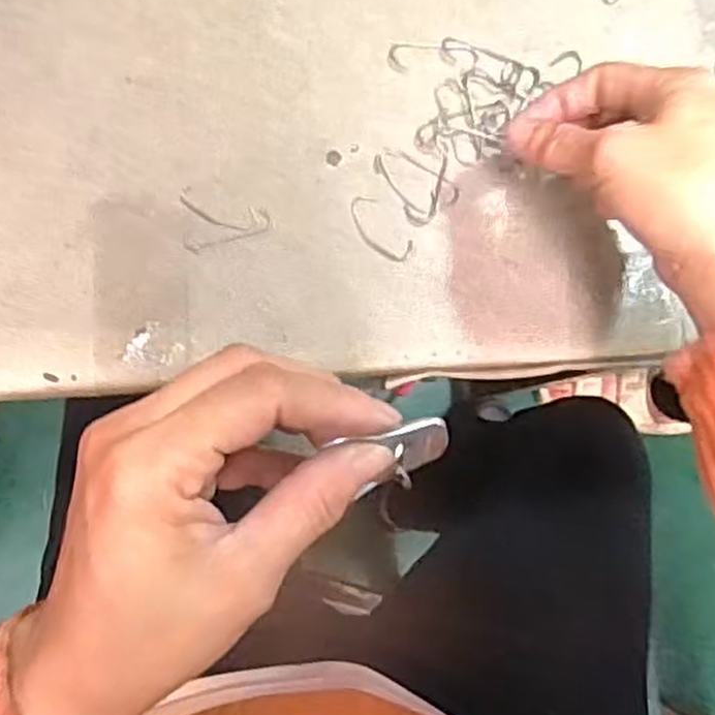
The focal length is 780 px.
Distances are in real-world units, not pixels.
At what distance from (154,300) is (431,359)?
136 millimetres

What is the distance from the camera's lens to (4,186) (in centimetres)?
36.9

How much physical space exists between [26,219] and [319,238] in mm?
144

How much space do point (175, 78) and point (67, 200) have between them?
0.083 metres

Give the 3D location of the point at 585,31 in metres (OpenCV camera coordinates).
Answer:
(0.110, -0.162, 0.417)

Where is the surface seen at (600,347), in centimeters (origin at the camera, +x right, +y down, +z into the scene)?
(11.3, -0.4, 39.7)

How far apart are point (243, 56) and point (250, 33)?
0.012 m

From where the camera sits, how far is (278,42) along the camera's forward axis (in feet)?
1.299

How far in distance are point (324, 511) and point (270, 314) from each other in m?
0.173

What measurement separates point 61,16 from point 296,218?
0.159 metres

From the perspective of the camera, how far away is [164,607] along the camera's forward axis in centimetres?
19.7

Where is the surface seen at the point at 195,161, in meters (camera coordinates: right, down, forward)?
(-0.082, -0.097, 0.385)

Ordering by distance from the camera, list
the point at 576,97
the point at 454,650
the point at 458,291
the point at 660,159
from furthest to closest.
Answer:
the point at 454,650, the point at 458,291, the point at 576,97, the point at 660,159

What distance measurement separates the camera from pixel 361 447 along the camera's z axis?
22.5 cm

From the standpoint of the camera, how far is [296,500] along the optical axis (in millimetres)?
217

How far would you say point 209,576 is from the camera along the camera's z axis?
7.96 inches

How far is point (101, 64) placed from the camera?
38.3 centimetres

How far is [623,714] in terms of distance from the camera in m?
0.499

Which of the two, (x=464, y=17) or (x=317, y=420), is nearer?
(x=317, y=420)

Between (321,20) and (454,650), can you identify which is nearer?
(321,20)

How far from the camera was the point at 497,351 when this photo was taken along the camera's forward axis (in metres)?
0.391

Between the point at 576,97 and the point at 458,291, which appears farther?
the point at 458,291

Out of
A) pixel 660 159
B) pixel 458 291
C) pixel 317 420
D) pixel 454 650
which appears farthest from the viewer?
pixel 454 650
